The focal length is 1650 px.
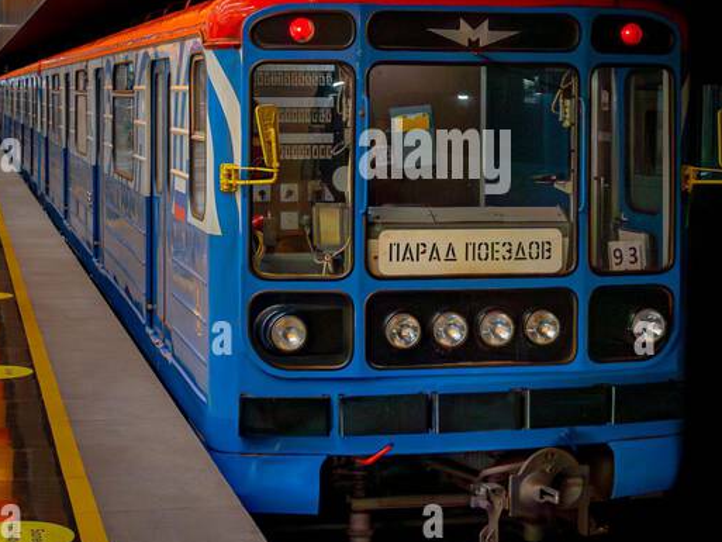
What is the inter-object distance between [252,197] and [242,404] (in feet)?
3.21

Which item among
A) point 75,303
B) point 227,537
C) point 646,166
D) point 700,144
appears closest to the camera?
point 227,537

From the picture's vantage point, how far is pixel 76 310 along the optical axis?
13515mm

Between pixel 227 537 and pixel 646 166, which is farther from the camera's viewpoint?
pixel 646 166

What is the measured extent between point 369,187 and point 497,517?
1.66 m

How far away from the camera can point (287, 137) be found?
25.7 feet

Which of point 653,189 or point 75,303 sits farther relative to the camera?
point 75,303

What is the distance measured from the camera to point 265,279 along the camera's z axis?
25.7ft

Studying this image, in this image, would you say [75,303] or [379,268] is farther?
[75,303]

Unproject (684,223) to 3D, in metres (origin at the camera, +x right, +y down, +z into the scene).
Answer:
(1.63, -0.24, 8.23)

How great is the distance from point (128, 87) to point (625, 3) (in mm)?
4799

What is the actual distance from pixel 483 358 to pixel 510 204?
75 centimetres

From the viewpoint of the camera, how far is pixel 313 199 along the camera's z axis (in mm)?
7863

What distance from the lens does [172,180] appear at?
9.30 metres

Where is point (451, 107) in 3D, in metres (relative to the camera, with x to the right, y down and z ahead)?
(0.43, -0.79, 7.90)

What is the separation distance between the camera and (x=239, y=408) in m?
7.83

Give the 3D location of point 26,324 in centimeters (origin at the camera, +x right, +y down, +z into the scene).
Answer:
(-253, 40, 1264)

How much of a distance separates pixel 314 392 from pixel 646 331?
5.53 feet

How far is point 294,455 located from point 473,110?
1848 mm

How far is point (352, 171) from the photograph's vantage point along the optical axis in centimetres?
783

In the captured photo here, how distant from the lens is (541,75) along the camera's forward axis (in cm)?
795

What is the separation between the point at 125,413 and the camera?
9314 mm

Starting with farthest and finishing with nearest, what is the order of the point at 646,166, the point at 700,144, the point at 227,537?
1. the point at 700,144
2. the point at 646,166
3. the point at 227,537
